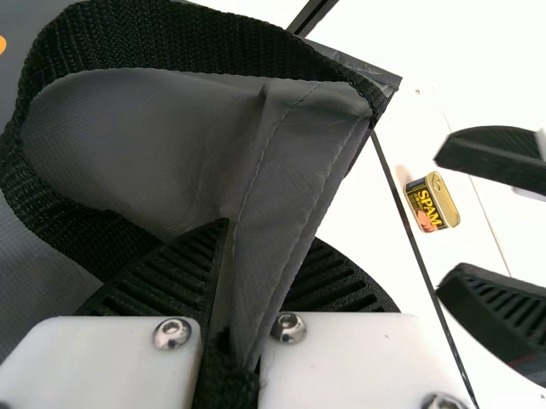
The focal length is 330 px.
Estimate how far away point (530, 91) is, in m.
0.652
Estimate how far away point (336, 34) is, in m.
0.474
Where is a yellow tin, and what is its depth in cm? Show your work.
Pixel: (433, 203)
Edge pixels: (419, 178), (442, 228)
Size in pixels = sqrt((442 - 419)^2 + (228 - 178)^2) = 55 px
Physical size ≈ 9.3 cm
Distance from the camera = focal length * physical size / size in pixels = 330 * 9.3 / 55 = 55.8 cm
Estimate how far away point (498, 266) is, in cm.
70.2
